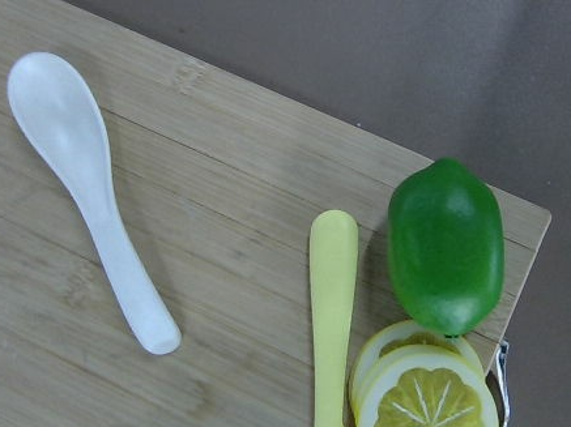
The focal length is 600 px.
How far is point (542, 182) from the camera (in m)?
0.297
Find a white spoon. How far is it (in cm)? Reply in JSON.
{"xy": [58, 116], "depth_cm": 27.8}
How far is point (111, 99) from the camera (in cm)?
29.4
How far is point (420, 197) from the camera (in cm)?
23.9
